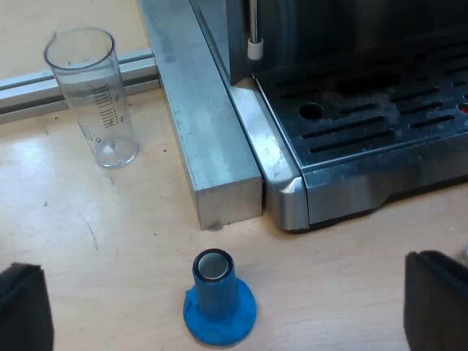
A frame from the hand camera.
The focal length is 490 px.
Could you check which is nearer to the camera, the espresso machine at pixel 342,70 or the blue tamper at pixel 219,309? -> blue tamper
